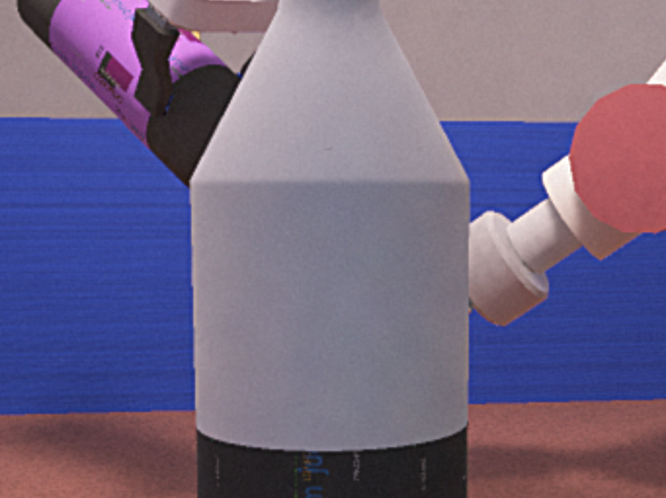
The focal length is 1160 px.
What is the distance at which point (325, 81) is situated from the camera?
0.342 m

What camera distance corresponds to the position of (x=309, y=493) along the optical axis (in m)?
0.334

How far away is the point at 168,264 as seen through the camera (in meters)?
1.181

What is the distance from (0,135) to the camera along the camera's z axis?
116.6 centimetres

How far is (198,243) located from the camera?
1.168 feet

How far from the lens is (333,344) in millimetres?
331

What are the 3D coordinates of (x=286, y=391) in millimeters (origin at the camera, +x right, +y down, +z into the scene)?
(-14, 41, 334)

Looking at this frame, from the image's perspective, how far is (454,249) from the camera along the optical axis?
0.350 meters

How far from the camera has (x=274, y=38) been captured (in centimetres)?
35.7
